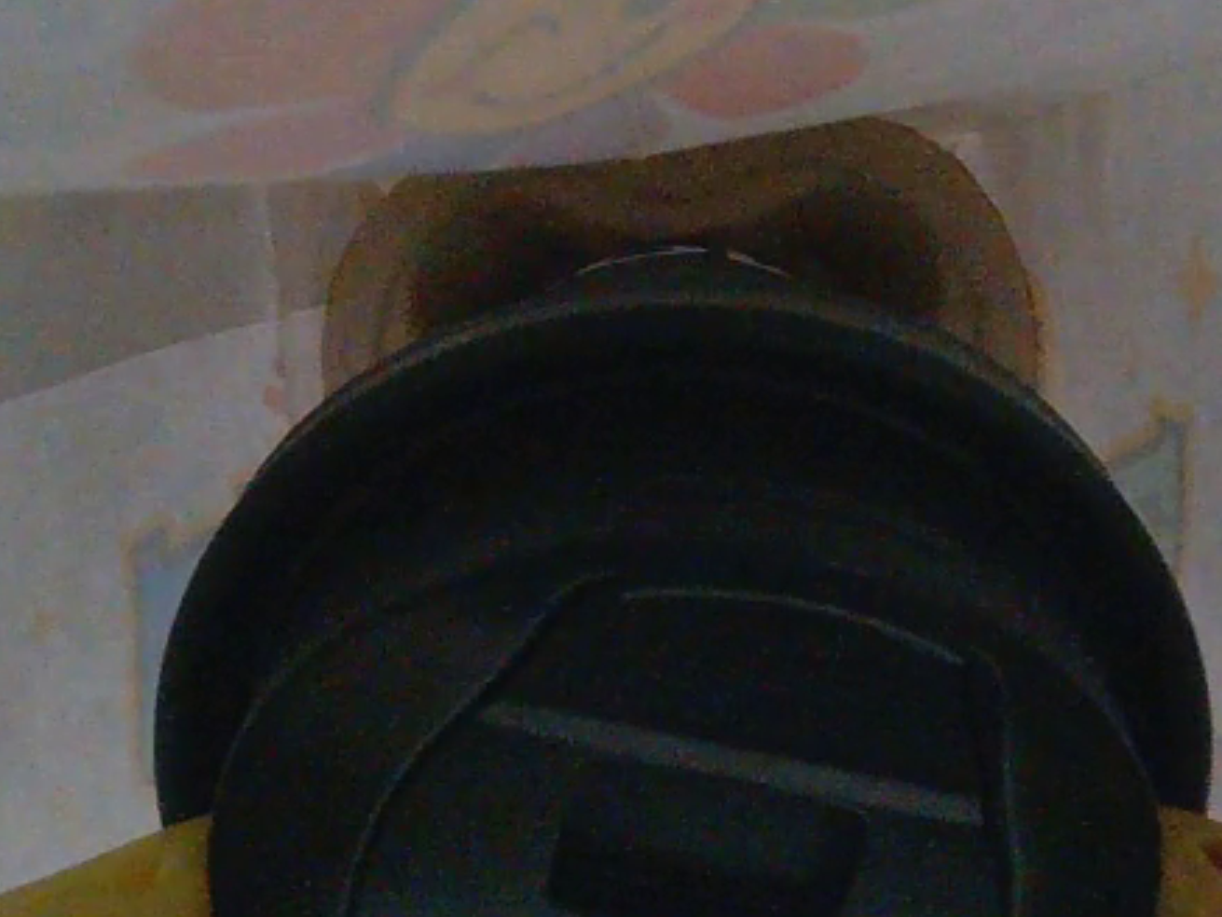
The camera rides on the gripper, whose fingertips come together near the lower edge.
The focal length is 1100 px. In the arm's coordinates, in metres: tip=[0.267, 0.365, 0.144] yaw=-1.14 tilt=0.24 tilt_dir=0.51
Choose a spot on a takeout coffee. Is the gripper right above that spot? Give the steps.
Takeout coffee: at (680, 719)
Going straight down, the gripper lands at: (684, 885)
Offset right in the image ≈ 0.001 m
Offset up in the image ≈ 0.023 m
Image right, in the arm's axes = (cos(yaw), sin(yaw)) = (cos(-1.14), sin(-1.14)) = (0.418, -0.909)
Image up, in the arm's axes = (-sin(yaw), cos(yaw)) = (0.909, 0.418)
Move = offset right · image right + offset up · image up = 0.001 · (0.418, -0.909) + 0.023 · (0.909, 0.418) = (0.021, 0.009) m
Goal = tip + move = (0.267, 0.365) + (0.021, 0.009) = (0.288, 0.374) m
Distance to move = √(0.021² + 0.009²) = 0.023 m
Lined up (within 0.02 m)? 0.023 ≥ 0.02, so no
